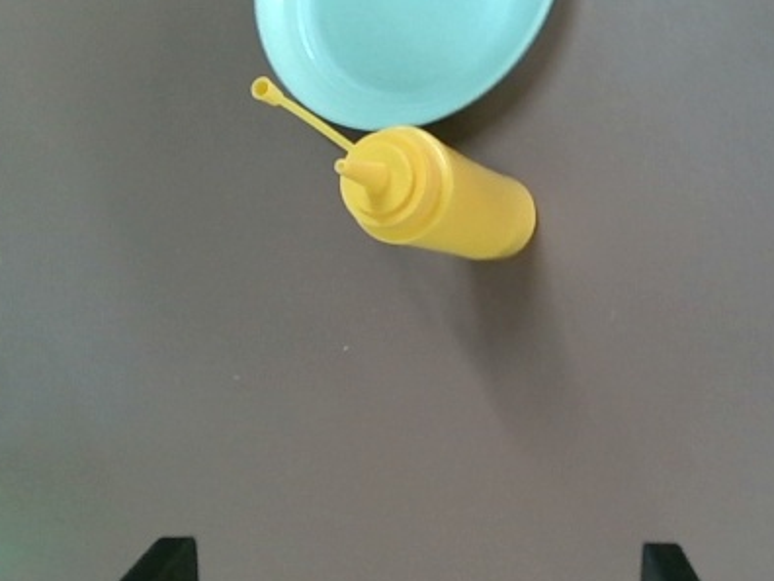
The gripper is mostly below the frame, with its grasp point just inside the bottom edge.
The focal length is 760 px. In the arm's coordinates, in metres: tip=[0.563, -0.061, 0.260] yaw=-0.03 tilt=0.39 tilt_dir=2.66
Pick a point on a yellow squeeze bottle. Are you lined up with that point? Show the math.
Yellow squeeze bottle: pixel (413, 192)
Where the gripper would land: (617, 417)
Gap right in the picture: about -0.053 m
Gap up in the picture: about 0.101 m
Picture right, in the arm's axes = (cos(yaw), sin(yaw)) = (cos(-0.03), sin(-0.03)) = (1.000, -0.030)
Picture up, in the arm's axes = (-sin(yaw), cos(yaw)) = (0.030, 1.000)
Move = gap right * picture right + gap up * picture up = -0.053 * (1.000, -0.030) + 0.101 * (0.030, 1.000) = (-0.050, 0.103) m
New position = tip + move = (0.563, -0.061) + (-0.050, 0.103) = (0.513, 0.042) m
Distance to move = sqrt((-0.050)^2 + 0.103^2) = 0.114 m
Lined up (within 0.02 m)? 0.114 >= 0.02, so no
